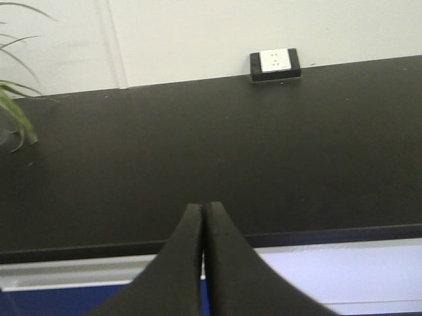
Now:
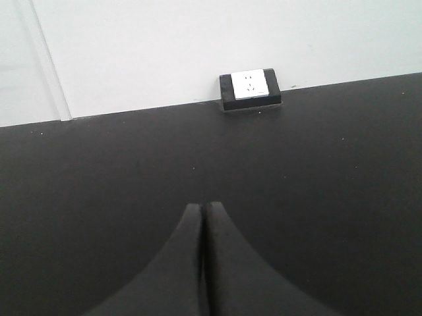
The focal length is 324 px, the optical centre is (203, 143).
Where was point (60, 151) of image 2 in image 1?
[124, 107]
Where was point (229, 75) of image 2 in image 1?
[258, 53]
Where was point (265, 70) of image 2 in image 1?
[289, 49]
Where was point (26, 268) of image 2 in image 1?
[116, 169]
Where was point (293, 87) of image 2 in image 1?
[313, 65]
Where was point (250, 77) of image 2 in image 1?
[275, 54]
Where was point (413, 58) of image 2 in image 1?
[417, 42]
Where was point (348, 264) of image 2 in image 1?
[335, 167]
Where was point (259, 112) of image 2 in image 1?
[281, 82]
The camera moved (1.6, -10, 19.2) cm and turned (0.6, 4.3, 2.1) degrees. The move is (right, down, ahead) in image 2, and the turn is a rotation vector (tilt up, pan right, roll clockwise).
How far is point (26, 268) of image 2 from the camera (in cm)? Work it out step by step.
Match in image 1: (116, 169)
Lens distortion: small
With the camera's turn undone = (116, 169) rotated by (-0.6, -4.3, -2.1) degrees = (90, 177)
Parallax in y = 177 - 268 = -91 px
Pixels from centre = 177 - 143 = 34 px
Depth = (focal length * move down - pixels from centre * move ahead) / parallax = (324 * (-10) - 34 * 19.2) / (-91) = (-3240 - 652.8) / (-91) = -3892.8 / (-91) = 42.8 cm
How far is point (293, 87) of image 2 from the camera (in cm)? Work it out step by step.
Match in image 1: (313, 65)
Lens distortion: small
With the camera's turn undone = (313, 65) rotated by (-0.6, -4.3, -2.1) degrees = (284, 67)
Parallax in y = 67 - 87 = -20 px
Pixels from centre = 67 - 143 = -76 px
Depth = (focal length * move down - pixels from centre * move ahead) / parallax = (324 * (-10) - (-76) * 19.2) / (-20) = (-3240 - (-1459.2)) / (-20) = -1780.8 / (-20) = 89.0 cm
